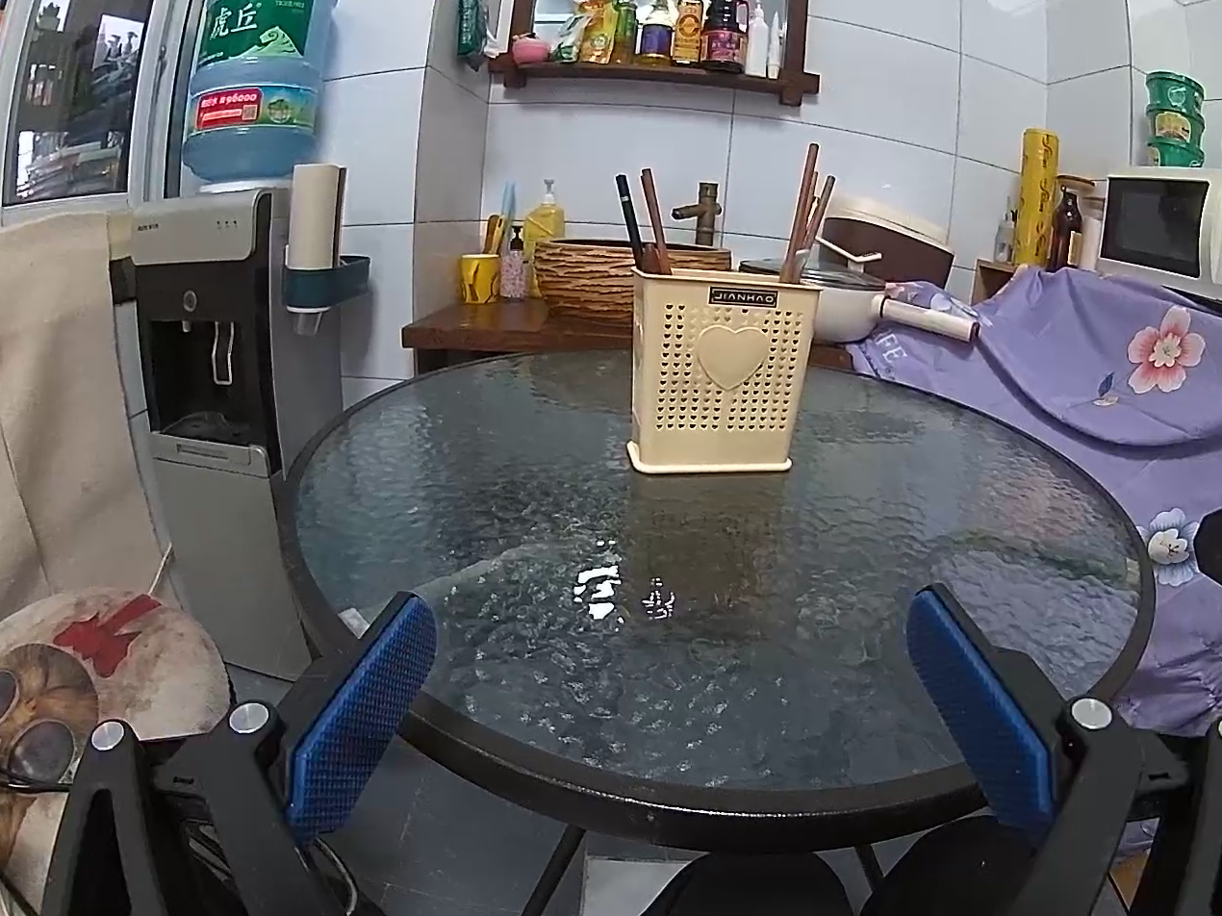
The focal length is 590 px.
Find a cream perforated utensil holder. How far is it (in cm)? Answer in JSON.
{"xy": [720, 370], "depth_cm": 44.8}
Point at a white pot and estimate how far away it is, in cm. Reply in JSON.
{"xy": [852, 316], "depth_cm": 99.3}
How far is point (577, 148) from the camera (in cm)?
129.4
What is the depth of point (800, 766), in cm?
20.5
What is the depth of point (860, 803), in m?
0.181
